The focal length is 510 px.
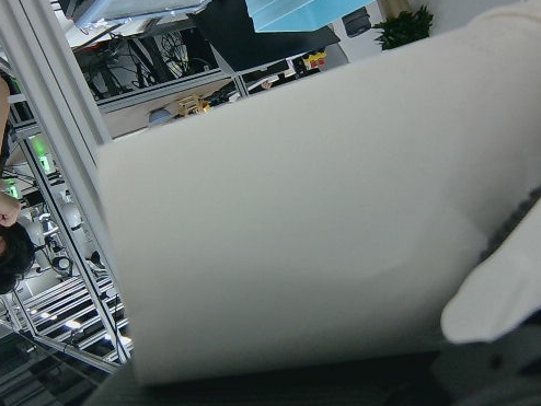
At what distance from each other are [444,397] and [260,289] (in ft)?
0.12

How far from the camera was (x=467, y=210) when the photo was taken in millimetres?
94

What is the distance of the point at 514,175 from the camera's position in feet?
0.31

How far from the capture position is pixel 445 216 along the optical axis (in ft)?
0.30

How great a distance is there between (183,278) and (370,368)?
3.9 cm

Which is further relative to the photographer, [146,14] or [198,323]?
[146,14]

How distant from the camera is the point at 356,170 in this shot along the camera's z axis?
9.2cm

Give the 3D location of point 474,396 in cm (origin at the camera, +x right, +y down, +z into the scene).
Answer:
(2.9, 2.7, 7.1)

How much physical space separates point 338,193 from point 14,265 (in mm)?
1305

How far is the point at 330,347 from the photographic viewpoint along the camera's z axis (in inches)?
3.86

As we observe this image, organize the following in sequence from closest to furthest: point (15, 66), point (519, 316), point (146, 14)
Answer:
point (519, 316), point (15, 66), point (146, 14)

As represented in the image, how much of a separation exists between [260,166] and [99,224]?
0.51m

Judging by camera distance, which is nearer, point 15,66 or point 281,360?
point 281,360

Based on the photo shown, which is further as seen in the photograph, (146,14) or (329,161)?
(146,14)

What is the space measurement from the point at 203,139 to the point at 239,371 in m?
0.04

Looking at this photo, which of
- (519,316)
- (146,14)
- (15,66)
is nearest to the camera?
(519,316)

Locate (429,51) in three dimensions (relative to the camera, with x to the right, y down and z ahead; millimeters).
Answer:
(33, -31, 102)

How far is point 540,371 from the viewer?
7.5 cm

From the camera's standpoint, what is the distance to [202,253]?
3.71 inches

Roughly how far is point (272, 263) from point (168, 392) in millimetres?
31

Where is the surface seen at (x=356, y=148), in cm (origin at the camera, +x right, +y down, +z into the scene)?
(1.6, -1.0, 9.3)

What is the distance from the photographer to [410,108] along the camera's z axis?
0.09m

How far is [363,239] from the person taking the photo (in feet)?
0.30
